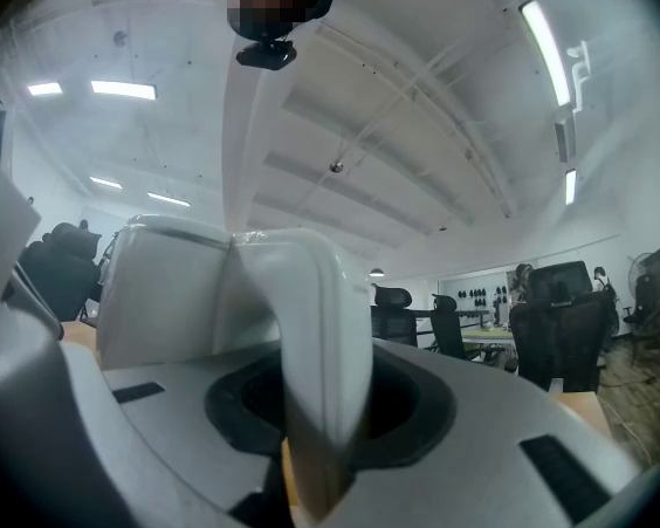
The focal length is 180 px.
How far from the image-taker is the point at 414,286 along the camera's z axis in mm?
5643

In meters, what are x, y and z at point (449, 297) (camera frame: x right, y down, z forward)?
(1.118, 0.336, 1.451)

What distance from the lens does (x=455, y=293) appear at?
4953mm

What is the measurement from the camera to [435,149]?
2376mm

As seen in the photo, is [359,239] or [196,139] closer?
[196,139]

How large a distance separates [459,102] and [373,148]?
148.4 cm

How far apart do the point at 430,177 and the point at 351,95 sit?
2.26 meters

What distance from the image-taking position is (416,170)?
9.754ft

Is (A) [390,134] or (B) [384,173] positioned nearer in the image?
(A) [390,134]

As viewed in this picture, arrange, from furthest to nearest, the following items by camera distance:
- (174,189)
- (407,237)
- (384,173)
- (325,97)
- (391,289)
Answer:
1. (407,237)
2. (174,189)
3. (384,173)
4. (325,97)
5. (391,289)

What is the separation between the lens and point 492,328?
65.53 inches

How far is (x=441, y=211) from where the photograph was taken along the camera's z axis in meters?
4.18

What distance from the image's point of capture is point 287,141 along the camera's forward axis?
273.7cm

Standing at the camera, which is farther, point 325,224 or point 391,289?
point 325,224

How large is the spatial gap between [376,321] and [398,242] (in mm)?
5964

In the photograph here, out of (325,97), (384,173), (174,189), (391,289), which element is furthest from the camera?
(174,189)

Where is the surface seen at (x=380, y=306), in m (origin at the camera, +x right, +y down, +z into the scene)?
(0.334, 0.282, 1.130)

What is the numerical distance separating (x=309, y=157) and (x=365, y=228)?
3184 millimetres

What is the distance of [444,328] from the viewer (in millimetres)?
1269

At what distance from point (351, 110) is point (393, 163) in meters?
1.22

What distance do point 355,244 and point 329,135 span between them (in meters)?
4.25

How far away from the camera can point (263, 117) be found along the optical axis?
83.59 inches

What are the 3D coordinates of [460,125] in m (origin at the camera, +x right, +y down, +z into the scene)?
(1.847, -1.921, 1.688)
